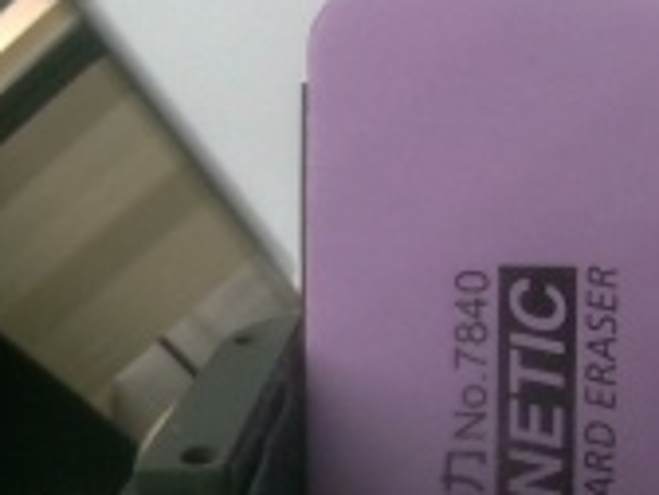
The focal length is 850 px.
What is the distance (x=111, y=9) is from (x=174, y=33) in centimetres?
1.1

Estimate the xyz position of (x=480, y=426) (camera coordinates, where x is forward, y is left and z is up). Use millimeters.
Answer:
(88, -16, -19)

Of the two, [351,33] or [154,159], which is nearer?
[351,33]

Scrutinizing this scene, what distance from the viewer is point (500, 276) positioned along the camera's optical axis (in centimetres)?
8.9

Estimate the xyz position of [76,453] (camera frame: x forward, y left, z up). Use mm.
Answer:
(1275, 364, -303)

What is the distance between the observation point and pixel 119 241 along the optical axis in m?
1.53

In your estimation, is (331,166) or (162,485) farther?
(331,166)

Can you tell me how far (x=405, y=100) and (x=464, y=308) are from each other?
0.075 feet

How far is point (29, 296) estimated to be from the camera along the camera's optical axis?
154.9cm

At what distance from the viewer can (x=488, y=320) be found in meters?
0.09

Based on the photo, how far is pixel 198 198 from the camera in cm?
150.9

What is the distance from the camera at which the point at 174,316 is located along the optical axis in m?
1.61

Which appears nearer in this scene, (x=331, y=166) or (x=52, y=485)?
(x=331, y=166)

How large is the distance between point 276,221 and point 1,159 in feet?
4.62

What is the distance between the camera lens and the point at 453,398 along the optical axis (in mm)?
89

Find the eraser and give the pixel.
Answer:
(531, 386)

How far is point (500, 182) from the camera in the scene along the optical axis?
0.292ft

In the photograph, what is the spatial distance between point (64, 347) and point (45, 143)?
0.38 m
